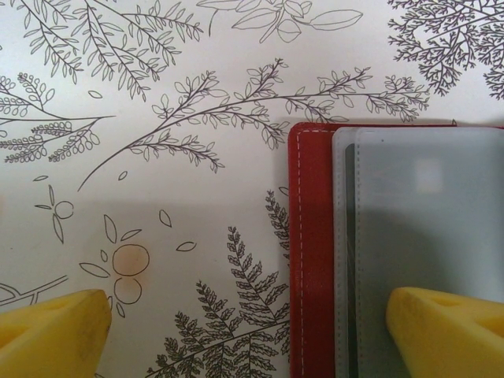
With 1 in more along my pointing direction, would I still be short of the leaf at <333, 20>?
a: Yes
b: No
a
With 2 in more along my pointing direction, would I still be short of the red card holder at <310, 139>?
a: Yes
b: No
b
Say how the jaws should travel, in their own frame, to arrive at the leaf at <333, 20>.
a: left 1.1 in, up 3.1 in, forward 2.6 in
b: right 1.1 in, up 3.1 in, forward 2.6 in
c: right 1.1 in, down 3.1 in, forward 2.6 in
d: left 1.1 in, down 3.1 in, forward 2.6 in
b
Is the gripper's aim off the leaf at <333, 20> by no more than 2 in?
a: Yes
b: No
b
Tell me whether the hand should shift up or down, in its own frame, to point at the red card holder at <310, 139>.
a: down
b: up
b
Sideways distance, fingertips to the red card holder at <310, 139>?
Right 0.6 in
